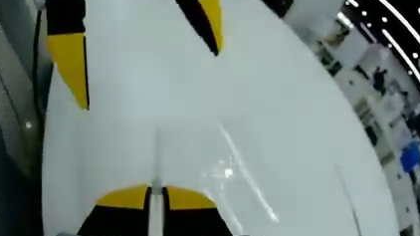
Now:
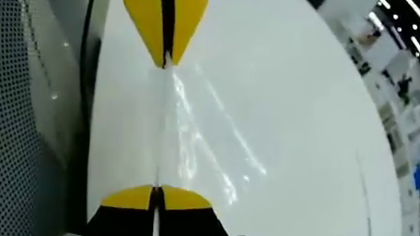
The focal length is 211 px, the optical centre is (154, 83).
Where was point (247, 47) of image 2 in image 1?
[201, 61]
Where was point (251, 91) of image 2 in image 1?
[205, 103]
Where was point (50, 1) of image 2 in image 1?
[4, 31]
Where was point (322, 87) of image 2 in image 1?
[287, 91]
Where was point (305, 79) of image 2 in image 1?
[266, 85]
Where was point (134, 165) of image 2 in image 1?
[85, 181]
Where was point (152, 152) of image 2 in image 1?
[102, 169]
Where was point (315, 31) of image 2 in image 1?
[279, 37]
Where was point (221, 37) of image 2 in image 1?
[174, 53]
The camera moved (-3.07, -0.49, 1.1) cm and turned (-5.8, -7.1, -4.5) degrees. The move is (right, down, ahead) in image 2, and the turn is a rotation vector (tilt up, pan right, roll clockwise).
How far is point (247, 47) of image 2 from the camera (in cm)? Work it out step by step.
Same point in image 1: (201, 61)
Lens distortion: too large to triangulate
Depth by eye ≈ 36.5 cm
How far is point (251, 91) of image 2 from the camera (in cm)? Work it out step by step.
Same point in image 1: (205, 103)
Lens distortion: too large to triangulate
Depth by eye ≈ 29.3 cm
